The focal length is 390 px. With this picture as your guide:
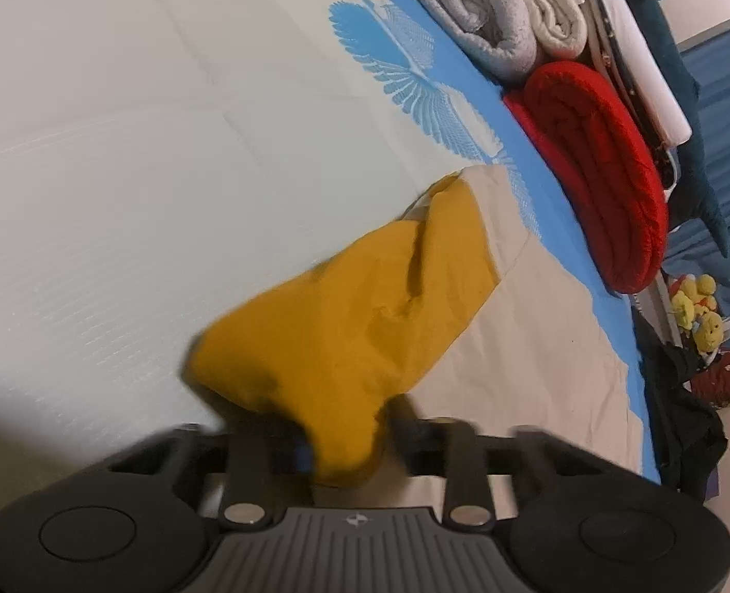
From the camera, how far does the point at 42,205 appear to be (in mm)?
119

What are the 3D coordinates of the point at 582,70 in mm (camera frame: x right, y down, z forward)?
(499, -521, 663)

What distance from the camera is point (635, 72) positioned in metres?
0.634

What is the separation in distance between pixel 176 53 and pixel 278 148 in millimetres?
102

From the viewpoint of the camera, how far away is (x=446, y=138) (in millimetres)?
415

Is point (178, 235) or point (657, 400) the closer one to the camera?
point (178, 235)

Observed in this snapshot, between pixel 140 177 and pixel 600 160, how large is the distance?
87.3 cm

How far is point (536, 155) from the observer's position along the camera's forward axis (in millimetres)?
760

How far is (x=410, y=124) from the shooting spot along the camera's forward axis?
36.4 cm

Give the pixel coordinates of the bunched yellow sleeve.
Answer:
(340, 326)

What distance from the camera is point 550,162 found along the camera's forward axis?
2.579ft

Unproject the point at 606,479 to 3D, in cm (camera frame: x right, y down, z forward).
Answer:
(5.1, 3.8, 6.2)

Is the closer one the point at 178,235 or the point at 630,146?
the point at 178,235

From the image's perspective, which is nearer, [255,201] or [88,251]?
[88,251]

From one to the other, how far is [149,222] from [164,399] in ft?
0.262

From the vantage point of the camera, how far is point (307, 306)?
0.137 m

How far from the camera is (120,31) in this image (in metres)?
0.168

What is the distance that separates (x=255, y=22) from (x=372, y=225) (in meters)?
0.212
